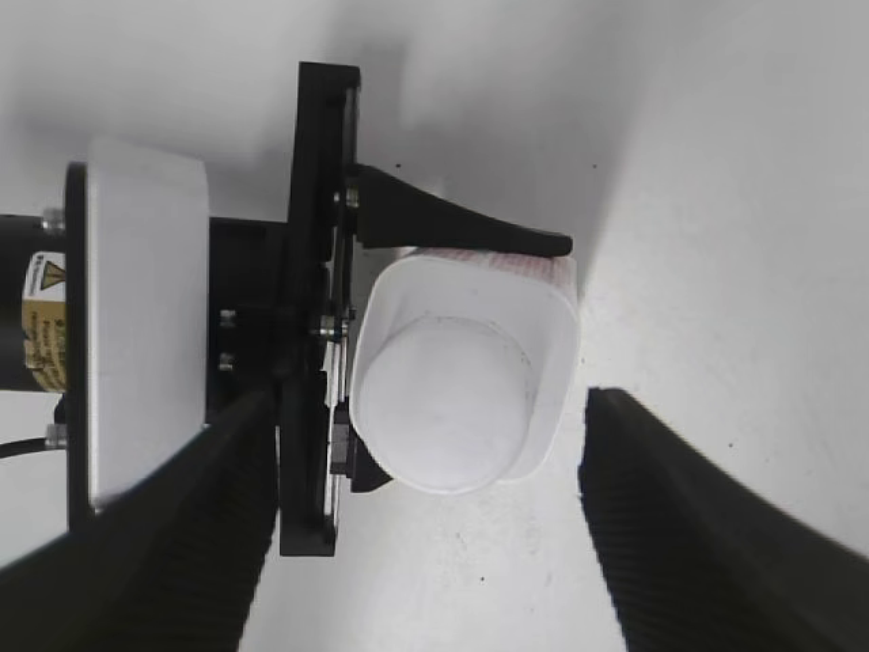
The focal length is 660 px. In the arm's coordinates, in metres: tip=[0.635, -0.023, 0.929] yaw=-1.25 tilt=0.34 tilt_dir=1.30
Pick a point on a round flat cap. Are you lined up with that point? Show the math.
Round flat cap: pixel (448, 387)
Spot straight below the gripper: (461, 389)
Error right in the image: about -0.003 m
Error up in the image: about 0.000 m
Image right, in the arm's axes = (cos(yaw), sin(yaw)) = (cos(-1.25), sin(-1.25)) = (0.315, -0.949)
Image up, in the arm's axes = (-sin(yaw), cos(yaw)) = (0.949, 0.315)
Move = error right * image right + error up * image up = -0.003 * (0.315, -0.949) + 0.000 * (0.949, 0.315) = (-0.001, 0.003) m
New position = tip + move = (0.635, -0.023) + (-0.001, 0.003) = (0.634, -0.020) m
Distance to move = sqrt((-0.001)^2 + 0.003^2) = 0.003 m
Lined up (within 0.02 m)? 0.003 < 0.02, so yes
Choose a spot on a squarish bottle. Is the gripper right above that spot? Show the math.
Squarish bottle: pixel (537, 306)
Spot straight below the gripper: (461, 389)
Error right in the image: about 0.013 m
Error up in the image: about 0.013 m
Image right, in the arm's axes = (cos(yaw), sin(yaw)) = (cos(-1.25), sin(-1.25)) = (0.315, -0.949)
Image up, in the arm's axes = (-sin(yaw), cos(yaw)) = (0.949, 0.315)
Move = error right * image right + error up * image up = 0.013 * (0.315, -0.949) + 0.013 * (0.949, 0.315) = (0.016, -0.008) m
New position = tip + move = (0.635, -0.023) + (0.016, -0.008) = (0.651, -0.031) m
Distance to move = sqrt(0.016^2 + (-0.008)^2) = 0.018 m
Lined up (within 0.02 m)? 0.018 < 0.02, so yes
